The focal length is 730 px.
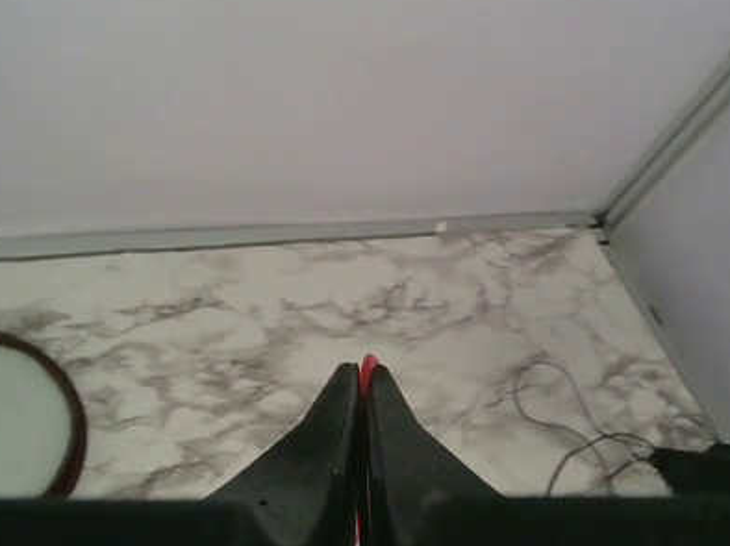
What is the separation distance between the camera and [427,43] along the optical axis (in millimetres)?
669

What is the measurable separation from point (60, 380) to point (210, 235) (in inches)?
9.33

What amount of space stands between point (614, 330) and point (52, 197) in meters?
0.646

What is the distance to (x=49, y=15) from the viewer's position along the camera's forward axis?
0.523m

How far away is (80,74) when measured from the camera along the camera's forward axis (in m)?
0.573

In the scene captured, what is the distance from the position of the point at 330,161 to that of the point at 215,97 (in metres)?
0.161

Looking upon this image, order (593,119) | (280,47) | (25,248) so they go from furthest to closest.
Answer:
(593,119), (25,248), (280,47)

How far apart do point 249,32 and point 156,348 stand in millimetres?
290

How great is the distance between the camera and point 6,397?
56.4 cm

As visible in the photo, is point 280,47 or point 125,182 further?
point 125,182

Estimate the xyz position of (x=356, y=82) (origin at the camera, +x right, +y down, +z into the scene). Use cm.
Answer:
(-0.8, -17.8, 67.9)

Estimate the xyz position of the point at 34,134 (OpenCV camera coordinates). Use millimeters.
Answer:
(-275, -115, 604)

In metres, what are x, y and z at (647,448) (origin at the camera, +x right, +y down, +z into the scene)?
(0.310, 0.193, 0.787)

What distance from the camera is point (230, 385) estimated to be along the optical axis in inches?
26.14

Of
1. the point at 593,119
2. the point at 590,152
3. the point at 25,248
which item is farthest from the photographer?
the point at 590,152

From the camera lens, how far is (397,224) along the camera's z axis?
87.6cm

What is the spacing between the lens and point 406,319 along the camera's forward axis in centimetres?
78.3

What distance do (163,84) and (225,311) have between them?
223 millimetres

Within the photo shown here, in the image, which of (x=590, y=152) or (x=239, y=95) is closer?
(x=239, y=95)

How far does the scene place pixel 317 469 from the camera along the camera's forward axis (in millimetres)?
89

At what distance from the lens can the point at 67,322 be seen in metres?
0.646

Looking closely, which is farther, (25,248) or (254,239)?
(254,239)

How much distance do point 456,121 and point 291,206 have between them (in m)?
0.200
